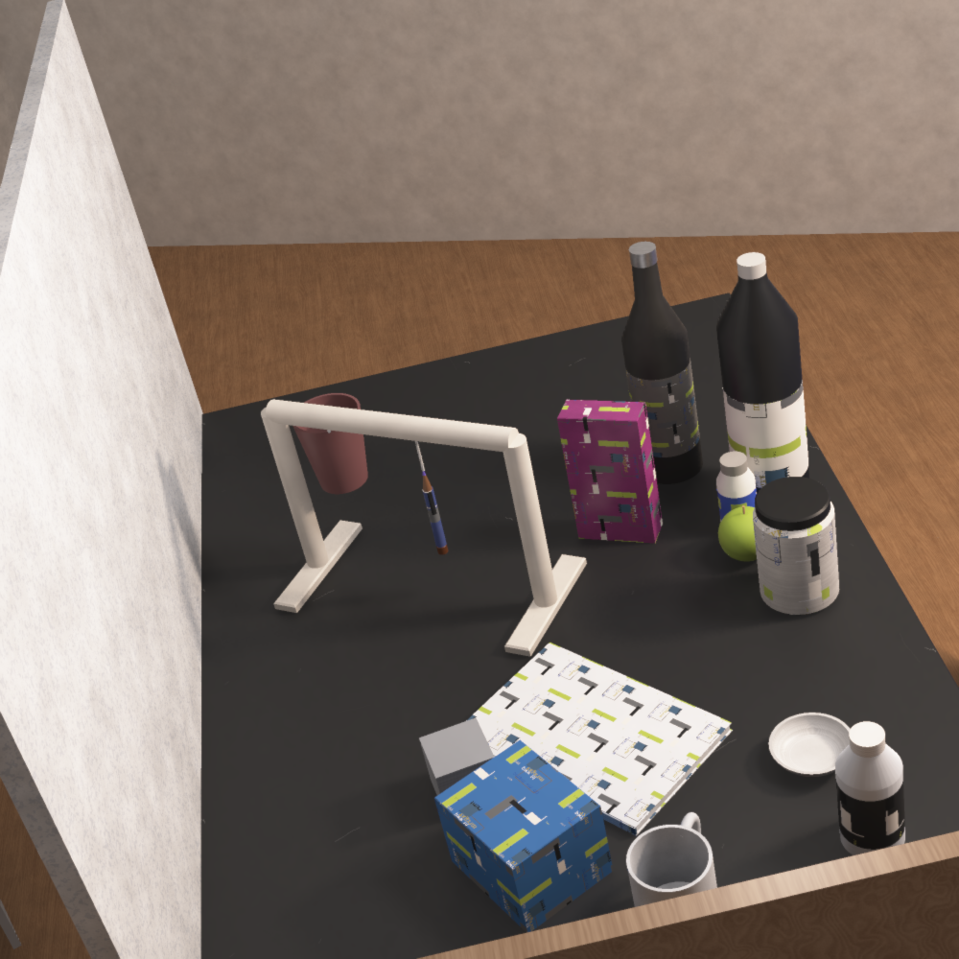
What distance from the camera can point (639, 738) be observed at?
1588mm

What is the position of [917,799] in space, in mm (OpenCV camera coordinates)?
(402, 294, 1479)

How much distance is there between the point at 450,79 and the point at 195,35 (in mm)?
718

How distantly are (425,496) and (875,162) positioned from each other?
8.450ft

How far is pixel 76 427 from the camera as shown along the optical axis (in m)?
1.473

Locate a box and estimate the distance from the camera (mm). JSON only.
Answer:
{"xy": [525, 834], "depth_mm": 1412}

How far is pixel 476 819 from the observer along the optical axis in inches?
56.55

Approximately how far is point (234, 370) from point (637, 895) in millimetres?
2903

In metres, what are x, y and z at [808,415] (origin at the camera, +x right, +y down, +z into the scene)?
(0.716, -0.139, 3.500)

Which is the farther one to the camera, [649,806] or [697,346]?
[697,346]

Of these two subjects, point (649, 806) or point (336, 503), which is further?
point (336, 503)

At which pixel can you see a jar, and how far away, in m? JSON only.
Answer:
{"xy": [796, 546], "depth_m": 1.646}

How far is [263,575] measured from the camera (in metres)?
1.932

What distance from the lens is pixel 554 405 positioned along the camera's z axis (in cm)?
211.9

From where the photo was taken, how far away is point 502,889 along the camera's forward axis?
4.696ft

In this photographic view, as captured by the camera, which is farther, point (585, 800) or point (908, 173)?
point (908, 173)

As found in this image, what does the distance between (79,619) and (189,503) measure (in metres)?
0.670

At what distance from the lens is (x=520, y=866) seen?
1389 mm

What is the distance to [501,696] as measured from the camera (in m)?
1.672
